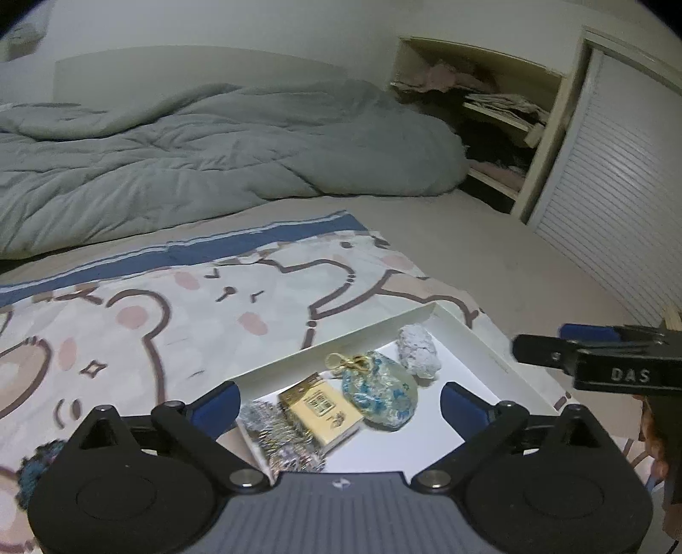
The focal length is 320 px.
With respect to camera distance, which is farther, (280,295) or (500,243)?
(500,243)

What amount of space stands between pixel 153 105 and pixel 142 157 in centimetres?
26.9

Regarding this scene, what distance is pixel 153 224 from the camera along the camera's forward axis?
1.786ft

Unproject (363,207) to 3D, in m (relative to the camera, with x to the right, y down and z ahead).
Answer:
(0.059, -0.271, 0.802)

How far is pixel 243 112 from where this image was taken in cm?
78.1

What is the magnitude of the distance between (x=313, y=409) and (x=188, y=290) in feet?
0.845

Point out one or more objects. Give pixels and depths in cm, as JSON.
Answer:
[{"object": "yarn roll", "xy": [418, 350], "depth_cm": 37.4}, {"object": "box", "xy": [320, 411], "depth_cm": 30.4}, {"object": "tray", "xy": [501, 365], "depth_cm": 38.3}, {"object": "pouch", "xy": [380, 394], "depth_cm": 32.7}]

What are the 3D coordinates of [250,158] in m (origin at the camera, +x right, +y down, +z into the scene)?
(-0.209, -0.353, 0.655)

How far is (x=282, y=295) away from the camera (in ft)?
1.524

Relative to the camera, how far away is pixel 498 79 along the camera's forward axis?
108.3cm

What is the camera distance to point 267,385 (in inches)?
12.46

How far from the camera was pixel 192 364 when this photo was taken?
33.8 centimetres

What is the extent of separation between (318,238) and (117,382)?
41.7 cm

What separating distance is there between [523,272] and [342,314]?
57.2 cm

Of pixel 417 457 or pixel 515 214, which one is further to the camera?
pixel 515 214

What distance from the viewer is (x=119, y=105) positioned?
26.00 inches

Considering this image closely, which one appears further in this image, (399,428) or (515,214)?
(515,214)

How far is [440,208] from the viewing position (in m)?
0.938
